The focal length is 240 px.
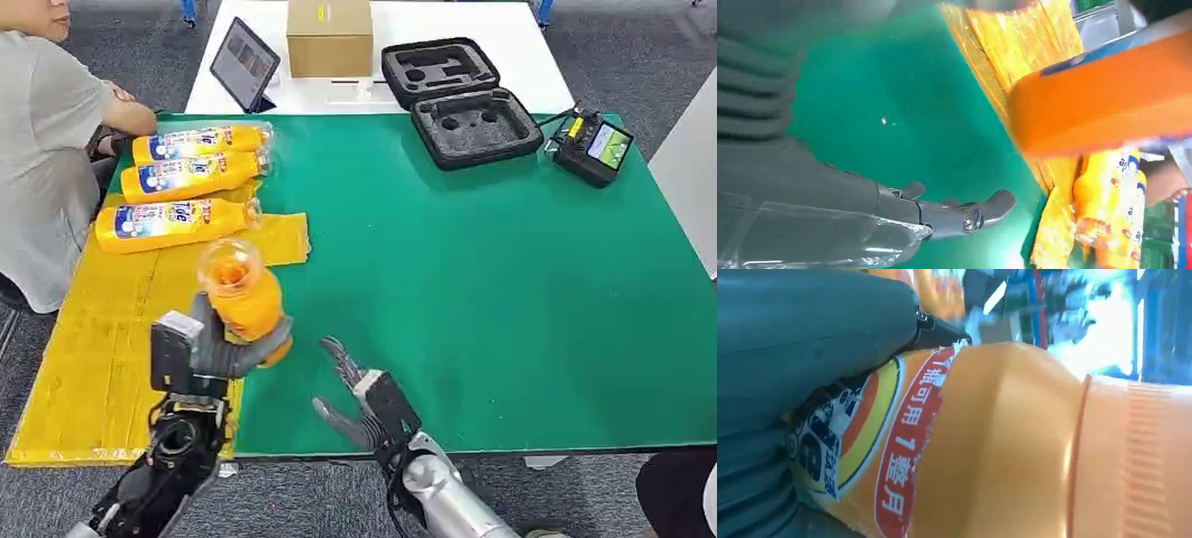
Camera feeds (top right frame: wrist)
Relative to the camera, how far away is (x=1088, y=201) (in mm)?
438

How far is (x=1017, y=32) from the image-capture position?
328 mm

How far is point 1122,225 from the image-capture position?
470 mm

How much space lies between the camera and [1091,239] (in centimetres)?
44.3

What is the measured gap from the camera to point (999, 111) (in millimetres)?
307

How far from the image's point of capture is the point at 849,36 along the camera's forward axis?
6.56 inches

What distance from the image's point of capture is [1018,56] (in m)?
0.330

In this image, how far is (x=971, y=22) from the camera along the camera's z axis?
26.8 cm

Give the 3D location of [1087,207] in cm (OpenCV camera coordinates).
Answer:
(24.0, 12.8, 43.6)

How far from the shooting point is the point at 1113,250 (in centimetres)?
46.5
